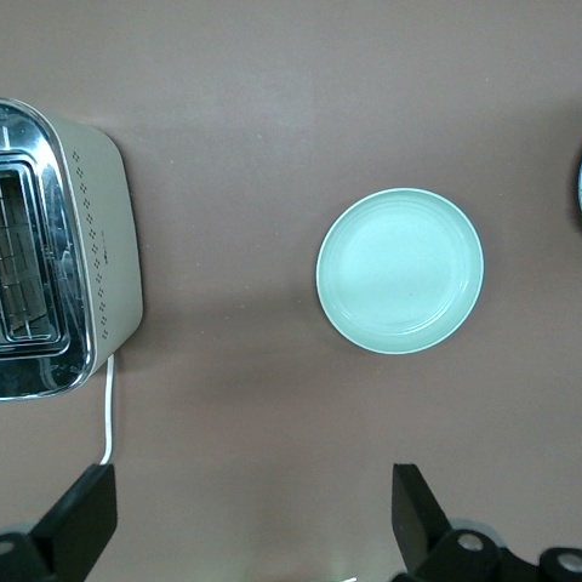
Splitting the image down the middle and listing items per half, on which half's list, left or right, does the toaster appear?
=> left
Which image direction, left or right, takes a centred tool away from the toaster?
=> right
